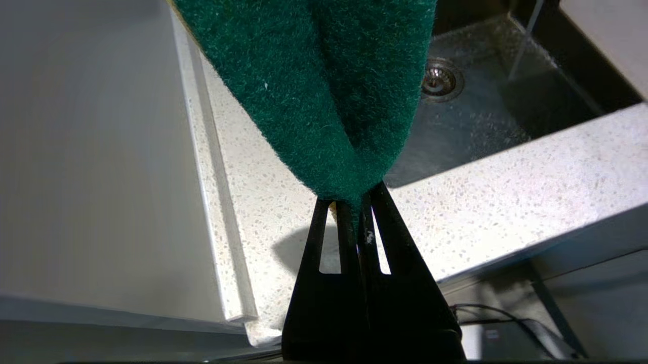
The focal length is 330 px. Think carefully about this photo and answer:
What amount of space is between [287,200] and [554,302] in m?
1.008

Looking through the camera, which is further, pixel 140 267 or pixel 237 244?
pixel 237 244

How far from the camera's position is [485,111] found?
65.4 centimetres

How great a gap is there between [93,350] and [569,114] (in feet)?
2.557

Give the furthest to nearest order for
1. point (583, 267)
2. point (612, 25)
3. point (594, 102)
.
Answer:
point (583, 267) → point (594, 102) → point (612, 25)

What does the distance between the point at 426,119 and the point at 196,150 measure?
0.471 m

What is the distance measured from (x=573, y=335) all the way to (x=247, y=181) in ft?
3.571

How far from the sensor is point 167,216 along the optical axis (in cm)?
23.9

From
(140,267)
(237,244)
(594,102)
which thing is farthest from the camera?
(594,102)

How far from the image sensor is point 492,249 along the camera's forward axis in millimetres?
305

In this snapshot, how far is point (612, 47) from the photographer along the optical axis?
1.356 feet

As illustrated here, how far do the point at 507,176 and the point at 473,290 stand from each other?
2.799 feet

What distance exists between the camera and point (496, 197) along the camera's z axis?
33.8cm

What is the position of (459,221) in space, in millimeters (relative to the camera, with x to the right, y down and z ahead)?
(133, 34, 326)

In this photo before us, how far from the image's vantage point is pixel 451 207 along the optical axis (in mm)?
335

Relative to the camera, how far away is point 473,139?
0.630 meters

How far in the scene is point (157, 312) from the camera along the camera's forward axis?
0.605ft

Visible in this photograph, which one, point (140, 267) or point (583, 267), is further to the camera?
point (583, 267)

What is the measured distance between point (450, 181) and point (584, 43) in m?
0.299

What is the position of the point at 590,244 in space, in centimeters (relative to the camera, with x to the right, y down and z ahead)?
(62.0, 13.6, 76.7)

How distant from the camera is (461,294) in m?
1.070

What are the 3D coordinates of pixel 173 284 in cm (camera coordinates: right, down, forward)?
(-9.8, 6.3, 21.2)

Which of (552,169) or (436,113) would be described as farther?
(436,113)
